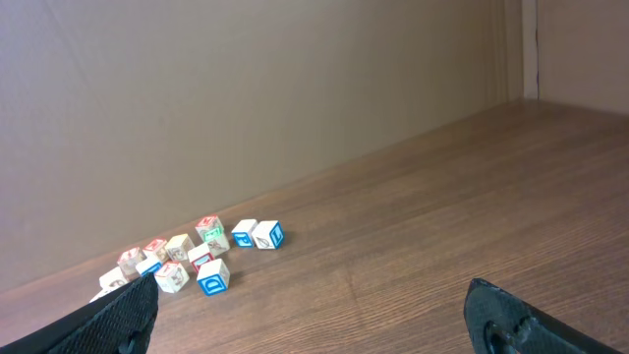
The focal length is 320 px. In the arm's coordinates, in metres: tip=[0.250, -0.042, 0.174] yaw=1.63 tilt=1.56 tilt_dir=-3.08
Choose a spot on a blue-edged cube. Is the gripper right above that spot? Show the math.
Blue-edged cube: at (212, 278)
Going straight down, the gripper lands: below the picture
Gap right in the picture ≈ -0.186 m
Gap up in the picture ≈ 0.236 m
Picture right, in the arm's axes = (cos(yaw), sin(yaw)) = (cos(1.63), sin(1.63)) = (-0.059, 0.998)
Picture up, in the arm's axes = (-sin(yaw), cos(yaw)) = (-0.998, -0.059)
Move = gap right × picture right + gap up × picture up = -0.186 × (-0.059, 0.998) + 0.236 × (-0.998, -0.059) = (-0.225, -0.200) m
Target = tip + move = (0.250, -0.042) + (-0.225, -0.200) = (0.025, -0.242) m
Distance to move = √((-0.225)² + (-0.200)²) = 0.301 m
Lined up (within 0.02 m)? 0.301 ≥ 0.02, so no
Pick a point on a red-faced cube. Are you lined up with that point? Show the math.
Red-faced cube: at (200, 255)
Going straight down, the gripper lands: below the picture
Gap right in the picture ≈ -0.219 m
Gap up in the picture ≈ 0.287 m
Picture right, in the arm's axes = (cos(yaw), sin(yaw)) = (cos(1.63), sin(1.63)) = (-0.059, 0.998)
Picture up, in the arm's axes = (-sin(yaw), cos(yaw)) = (-0.998, -0.059)
Move = gap right × picture right + gap up × picture up = -0.219 × (-0.059, 0.998) + 0.287 × (-0.998, -0.059) = (-0.274, -0.235) m
Target = tip + move = (0.250, -0.042) + (-0.274, -0.235) = (-0.024, -0.277) m
Distance to move = √((-0.274)² + (-0.235)²) = 0.361 m
Lined up (within 0.02 m)? 0.361 ≥ 0.02, so no
